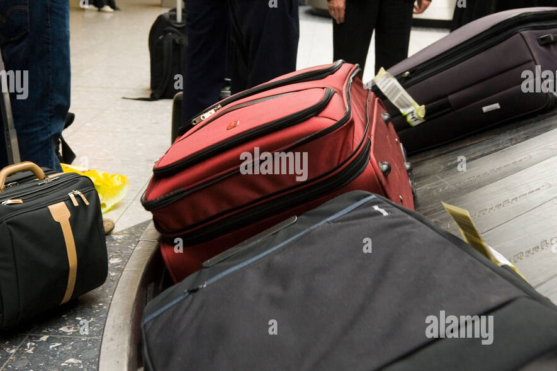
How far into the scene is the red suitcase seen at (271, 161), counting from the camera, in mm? ~1846 millimeters
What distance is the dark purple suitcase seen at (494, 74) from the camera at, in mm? ~2687 millimeters
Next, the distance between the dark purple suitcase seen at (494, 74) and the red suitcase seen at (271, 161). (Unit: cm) ~104.9 centimeters
